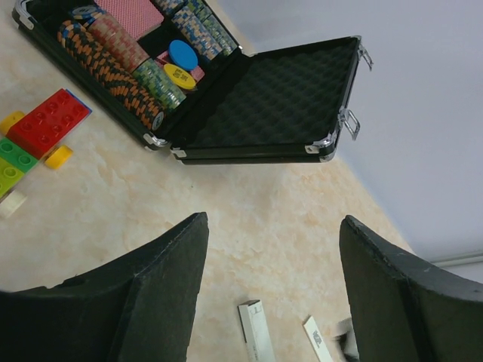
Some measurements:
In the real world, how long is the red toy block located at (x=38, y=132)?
Approx. 6.5 cm
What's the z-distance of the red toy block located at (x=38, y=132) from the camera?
Approx. 28.1 cm
